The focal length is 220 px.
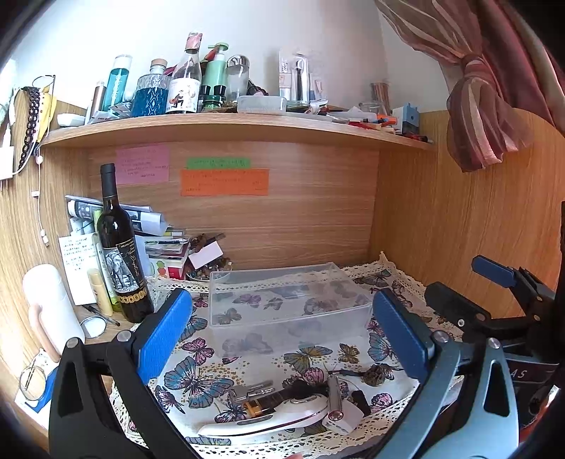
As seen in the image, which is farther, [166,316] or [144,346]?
[166,316]

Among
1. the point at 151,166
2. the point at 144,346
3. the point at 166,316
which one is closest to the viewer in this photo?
the point at 144,346

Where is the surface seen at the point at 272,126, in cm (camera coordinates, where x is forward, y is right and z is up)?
(27.4, -1.4, 13.9)

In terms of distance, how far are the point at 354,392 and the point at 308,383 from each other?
6.5cm

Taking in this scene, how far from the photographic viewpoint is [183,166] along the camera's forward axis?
44.3cm

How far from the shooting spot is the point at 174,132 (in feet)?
0.98

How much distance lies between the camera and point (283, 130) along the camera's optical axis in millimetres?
318

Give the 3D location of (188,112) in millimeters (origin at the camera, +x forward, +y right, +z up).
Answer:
(262, -138, 168)

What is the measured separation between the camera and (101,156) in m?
0.37

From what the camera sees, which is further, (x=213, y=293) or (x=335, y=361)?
(x=213, y=293)

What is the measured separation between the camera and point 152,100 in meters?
0.24

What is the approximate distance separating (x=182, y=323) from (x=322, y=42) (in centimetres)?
68.1

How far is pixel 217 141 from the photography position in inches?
17.53

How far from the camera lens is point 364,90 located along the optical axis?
499mm

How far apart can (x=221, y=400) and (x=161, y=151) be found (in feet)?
1.60

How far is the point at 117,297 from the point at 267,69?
1.981ft

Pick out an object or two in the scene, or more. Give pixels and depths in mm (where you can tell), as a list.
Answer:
- clear plastic box (285, 299)
- wine bottle (120, 247): 278 mm
- white handle (268, 422)
- butterfly-print cloth (198, 385): 219 mm

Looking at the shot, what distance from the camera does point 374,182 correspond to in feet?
1.90
